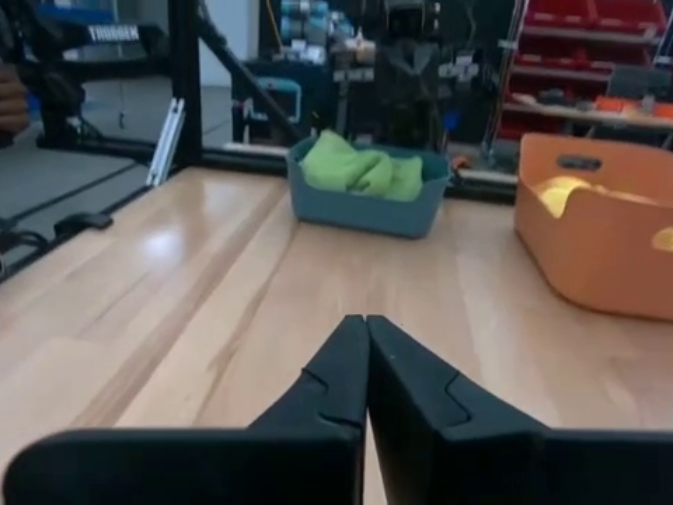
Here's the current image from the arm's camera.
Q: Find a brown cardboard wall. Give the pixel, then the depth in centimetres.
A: This photo doesn't show any brown cardboard wall.
Q: Find the distance between point (581, 378) and the camera. Answer in a sentence.
A: Its depth is about 35.2 cm.
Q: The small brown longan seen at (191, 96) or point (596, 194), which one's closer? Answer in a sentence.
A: I don't see any small brown longan in this image.
Q: Find a teal tub. Give the pixel, then the depth in centimetres.
A: (363, 212), 55.1 cm
Q: i need the depth for point (27, 357)
Tell me briefly.
A: Somewhere near 30.8 cm.
